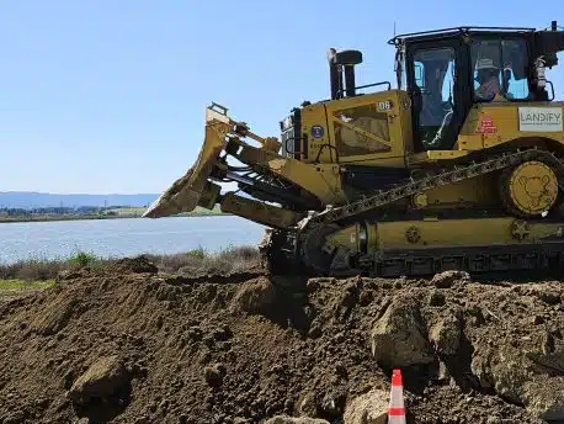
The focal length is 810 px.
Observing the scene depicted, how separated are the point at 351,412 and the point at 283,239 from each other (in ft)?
16.4

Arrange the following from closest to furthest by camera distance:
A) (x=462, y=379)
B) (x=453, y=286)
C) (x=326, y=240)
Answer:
1. (x=462, y=379)
2. (x=453, y=286)
3. (x=326, y=240)

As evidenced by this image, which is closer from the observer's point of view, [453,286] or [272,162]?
[453,286]

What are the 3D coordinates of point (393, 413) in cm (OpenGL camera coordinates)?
(87, -157, -634)

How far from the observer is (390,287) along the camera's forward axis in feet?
27.4

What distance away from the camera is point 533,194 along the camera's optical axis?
1089 centimetres

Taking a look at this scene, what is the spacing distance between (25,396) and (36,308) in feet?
6.86

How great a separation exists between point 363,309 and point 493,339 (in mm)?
1391

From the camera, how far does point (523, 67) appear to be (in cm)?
1129

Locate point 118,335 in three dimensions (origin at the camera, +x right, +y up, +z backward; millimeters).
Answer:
(-1584, -1226, -8532)

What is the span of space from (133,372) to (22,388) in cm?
115

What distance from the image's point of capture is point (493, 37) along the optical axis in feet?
36.7

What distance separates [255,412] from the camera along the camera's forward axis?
714 centimetres

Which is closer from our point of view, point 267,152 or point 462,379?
point 462,379

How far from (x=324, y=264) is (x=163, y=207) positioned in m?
2.20

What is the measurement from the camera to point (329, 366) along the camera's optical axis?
742 cm

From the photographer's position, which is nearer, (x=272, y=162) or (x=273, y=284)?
(x=273, y=284)

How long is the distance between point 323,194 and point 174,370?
408 cm

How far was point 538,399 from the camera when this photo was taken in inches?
259

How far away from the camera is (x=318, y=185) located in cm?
1115

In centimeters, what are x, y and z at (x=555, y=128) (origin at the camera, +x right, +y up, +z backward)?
(391, 118, -1118)

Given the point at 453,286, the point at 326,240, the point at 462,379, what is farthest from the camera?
the point at 326,240

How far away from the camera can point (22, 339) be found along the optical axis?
9.36 m
